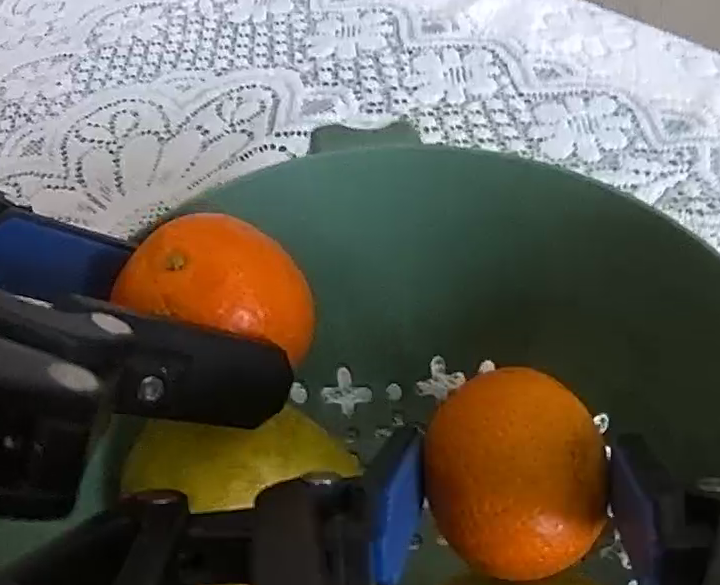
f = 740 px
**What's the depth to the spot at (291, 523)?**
8.8 cm

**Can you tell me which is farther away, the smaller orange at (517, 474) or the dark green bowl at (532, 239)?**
the dark green bowl

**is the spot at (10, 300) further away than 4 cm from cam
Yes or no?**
yes

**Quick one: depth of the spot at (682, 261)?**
18.1 cm

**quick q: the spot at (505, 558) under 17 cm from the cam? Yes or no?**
yes

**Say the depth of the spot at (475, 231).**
21.6 cm

